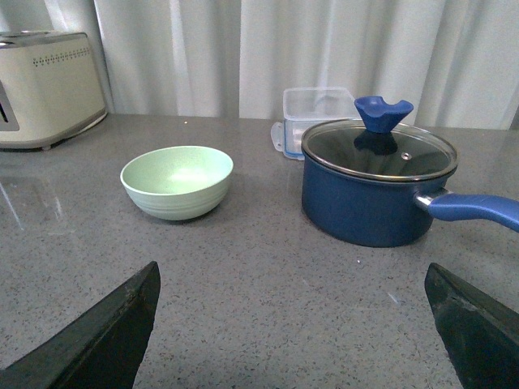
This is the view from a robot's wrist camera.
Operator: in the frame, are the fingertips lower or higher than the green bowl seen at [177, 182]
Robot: Lower
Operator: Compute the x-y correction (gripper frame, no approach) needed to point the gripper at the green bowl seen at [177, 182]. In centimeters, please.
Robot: Left: 12.2 cm; down: 13.3 cm
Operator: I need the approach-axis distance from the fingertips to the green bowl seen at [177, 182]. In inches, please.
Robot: 12.5 in
